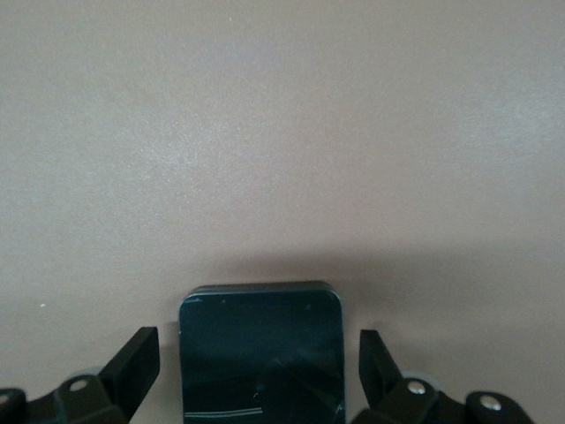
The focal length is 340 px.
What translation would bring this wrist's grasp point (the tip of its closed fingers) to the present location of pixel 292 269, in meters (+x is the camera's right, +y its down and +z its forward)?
(0.015, -0.032, 0.002)

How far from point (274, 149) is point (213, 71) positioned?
0.049m

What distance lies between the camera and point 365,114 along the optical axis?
167 mm

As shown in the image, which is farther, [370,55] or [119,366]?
[370,55]

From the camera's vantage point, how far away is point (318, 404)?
15.0 centimetres

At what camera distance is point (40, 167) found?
0.164m

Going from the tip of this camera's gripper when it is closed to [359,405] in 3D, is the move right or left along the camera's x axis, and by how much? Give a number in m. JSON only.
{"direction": "right", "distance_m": 0.047}

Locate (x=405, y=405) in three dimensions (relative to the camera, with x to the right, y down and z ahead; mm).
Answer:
(35, 55, 97)

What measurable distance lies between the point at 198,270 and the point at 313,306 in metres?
0.058

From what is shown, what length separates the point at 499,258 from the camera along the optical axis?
16.7cm

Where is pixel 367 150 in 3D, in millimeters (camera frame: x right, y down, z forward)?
(41, -31, 167)

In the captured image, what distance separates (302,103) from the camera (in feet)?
0.547

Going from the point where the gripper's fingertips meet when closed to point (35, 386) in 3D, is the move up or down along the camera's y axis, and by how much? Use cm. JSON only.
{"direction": "down", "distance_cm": 2.3}

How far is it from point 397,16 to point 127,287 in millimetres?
188

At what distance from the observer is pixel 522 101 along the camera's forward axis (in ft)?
0.553

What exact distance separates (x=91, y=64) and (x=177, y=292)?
11.9 cm

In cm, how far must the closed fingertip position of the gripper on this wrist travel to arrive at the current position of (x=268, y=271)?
3.2

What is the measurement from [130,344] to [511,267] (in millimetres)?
177

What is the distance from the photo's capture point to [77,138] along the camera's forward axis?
16.4cm

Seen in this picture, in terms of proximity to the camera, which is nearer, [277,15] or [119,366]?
[119,366]

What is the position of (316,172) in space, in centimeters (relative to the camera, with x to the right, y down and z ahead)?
(1.5, -2.0, 16.6)

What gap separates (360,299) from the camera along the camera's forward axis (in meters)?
0.166

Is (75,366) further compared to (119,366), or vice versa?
(75,366)

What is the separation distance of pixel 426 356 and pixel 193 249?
4.93 inches

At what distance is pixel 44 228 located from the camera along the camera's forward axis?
0.164 meters
